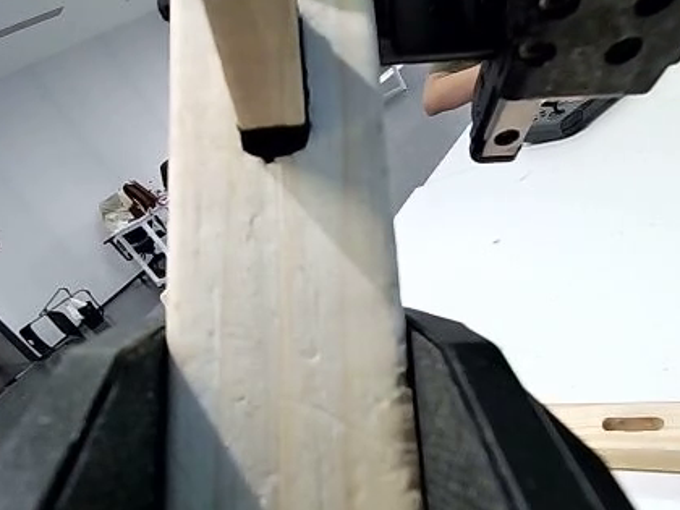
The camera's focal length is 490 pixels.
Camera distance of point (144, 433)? Around 67 mm.
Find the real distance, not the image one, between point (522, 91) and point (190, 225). Estimated: 86 mm.
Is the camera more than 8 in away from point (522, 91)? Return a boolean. False
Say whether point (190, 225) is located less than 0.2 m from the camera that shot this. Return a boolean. True
